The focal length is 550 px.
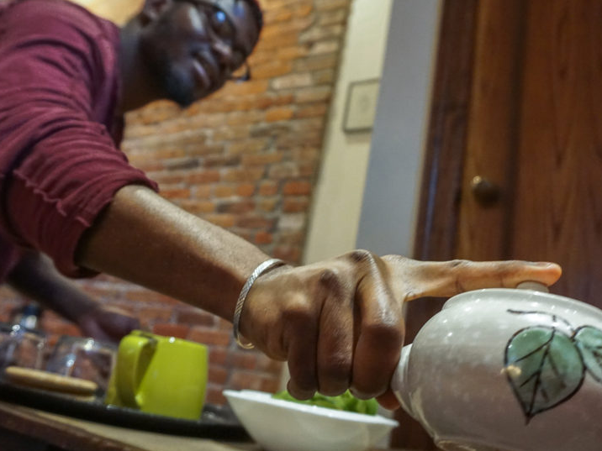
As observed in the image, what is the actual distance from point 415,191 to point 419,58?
0.40m

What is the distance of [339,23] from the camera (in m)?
2.21

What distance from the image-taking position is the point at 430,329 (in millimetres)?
319

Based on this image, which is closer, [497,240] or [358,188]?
[497,240]

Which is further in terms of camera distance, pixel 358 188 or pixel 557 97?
pixel 358 188

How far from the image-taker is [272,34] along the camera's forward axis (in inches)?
94.4

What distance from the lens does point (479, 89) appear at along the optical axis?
146cm

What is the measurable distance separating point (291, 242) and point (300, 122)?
0.50 m

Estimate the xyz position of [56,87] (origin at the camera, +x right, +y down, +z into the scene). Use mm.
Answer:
(-278, -157, 618)

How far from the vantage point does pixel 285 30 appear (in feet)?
7.77

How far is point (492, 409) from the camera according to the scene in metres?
0.27

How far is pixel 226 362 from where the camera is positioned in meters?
2.02

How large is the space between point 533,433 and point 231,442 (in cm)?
48

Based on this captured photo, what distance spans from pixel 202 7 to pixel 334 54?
843 mm

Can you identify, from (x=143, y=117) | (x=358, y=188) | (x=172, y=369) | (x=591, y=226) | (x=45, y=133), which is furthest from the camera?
(x=143, y=117)

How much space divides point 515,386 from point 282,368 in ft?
5.48

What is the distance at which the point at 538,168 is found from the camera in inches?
51.8

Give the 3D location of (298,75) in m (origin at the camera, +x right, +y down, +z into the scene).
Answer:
(-0.01, -0.62, 2.26)

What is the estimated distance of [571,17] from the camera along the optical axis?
1384 mm

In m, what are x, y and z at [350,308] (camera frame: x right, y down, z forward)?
(0.03, 0.05, 0.35)

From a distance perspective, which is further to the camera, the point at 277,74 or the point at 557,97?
the point at 277,74

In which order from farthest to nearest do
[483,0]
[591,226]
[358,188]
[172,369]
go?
[358,188] → [483,0] → [591,226] → [172,369]

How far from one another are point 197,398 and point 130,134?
7.37ft
